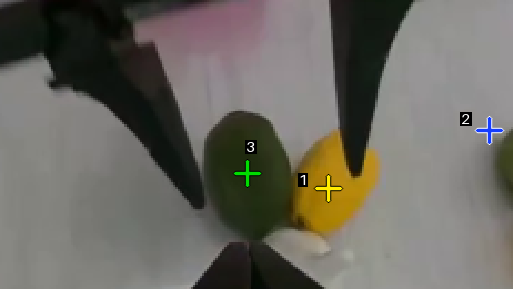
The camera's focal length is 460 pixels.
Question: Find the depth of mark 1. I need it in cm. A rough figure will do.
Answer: 26 cm

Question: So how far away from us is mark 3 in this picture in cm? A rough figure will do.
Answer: 25 cm

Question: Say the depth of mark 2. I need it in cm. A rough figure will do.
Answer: 36 cm

